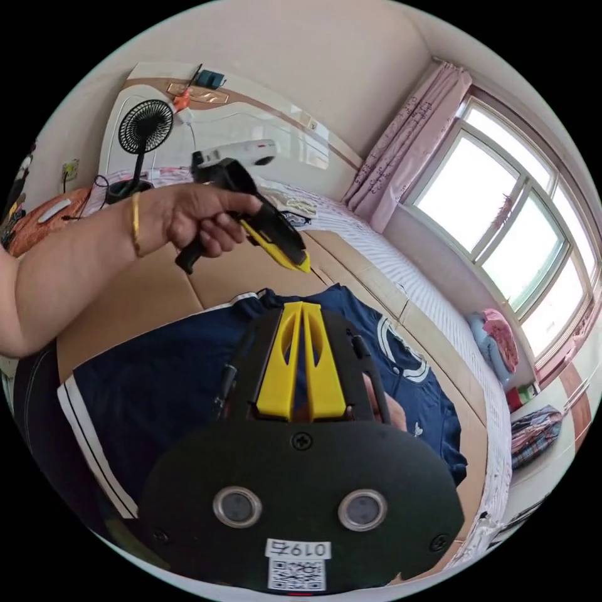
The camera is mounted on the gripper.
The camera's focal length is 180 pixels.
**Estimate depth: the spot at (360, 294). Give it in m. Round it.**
Around 0.97 m.

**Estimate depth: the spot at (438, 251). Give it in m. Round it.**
Around 2.75 m.

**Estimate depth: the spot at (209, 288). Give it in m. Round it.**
Around 0.52 m.

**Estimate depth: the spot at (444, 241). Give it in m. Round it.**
Around 2.62 m.

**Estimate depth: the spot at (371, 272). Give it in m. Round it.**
Around 1.28 m.

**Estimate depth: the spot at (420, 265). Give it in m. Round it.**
Around 3.02 m.

